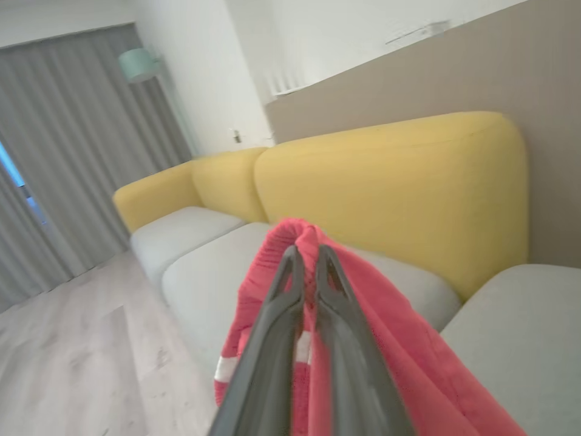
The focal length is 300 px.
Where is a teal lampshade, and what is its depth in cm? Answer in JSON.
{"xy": [138, 65], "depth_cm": 249.4}
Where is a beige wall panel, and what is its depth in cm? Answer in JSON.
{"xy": [556, 90], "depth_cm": 68.2}
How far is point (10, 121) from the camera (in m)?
2.451
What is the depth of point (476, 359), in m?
0.480
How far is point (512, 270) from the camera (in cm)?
67.6
